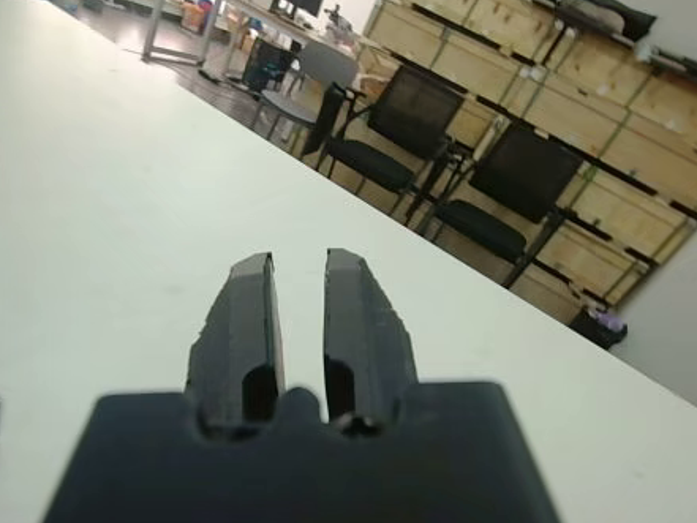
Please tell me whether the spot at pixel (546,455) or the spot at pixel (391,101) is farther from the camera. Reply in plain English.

The spot at pixel (391,101) is more distant.

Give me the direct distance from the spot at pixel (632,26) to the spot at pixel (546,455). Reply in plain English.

The distance is about 9.2 ft.

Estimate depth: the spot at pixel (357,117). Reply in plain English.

Estimated at 8.8 ft.

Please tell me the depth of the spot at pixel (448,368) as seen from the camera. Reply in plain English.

Roughly 1.3 ft.

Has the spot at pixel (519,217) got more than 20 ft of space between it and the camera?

nope

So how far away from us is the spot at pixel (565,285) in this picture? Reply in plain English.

Roughly 8.3 ft.

